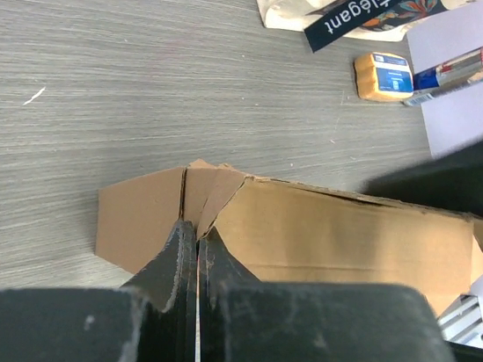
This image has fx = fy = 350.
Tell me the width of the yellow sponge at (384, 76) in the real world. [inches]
Looks like 2.9 in.
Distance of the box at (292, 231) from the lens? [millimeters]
Roughly 189 mm from the viewpoint.
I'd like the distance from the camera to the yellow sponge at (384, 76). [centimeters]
Its depth is about 53.7 cm.
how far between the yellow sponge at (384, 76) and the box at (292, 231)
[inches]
The distance is about 18.3 in.
